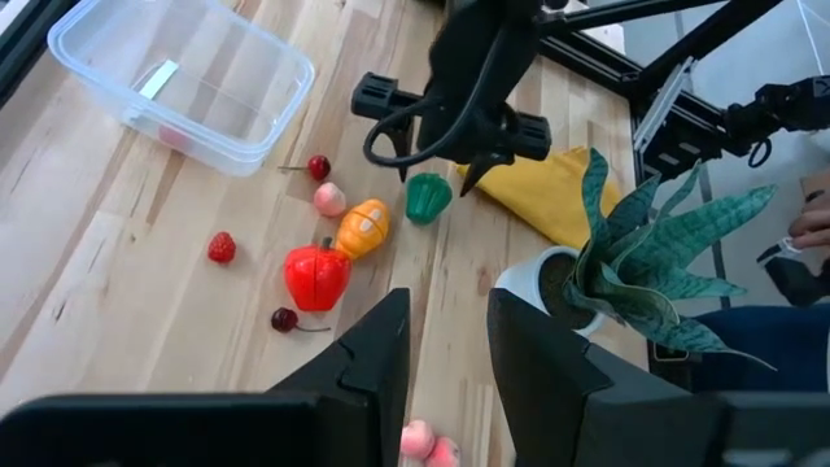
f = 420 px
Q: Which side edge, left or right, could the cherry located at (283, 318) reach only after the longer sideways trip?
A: right
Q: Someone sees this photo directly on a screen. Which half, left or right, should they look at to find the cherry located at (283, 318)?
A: left
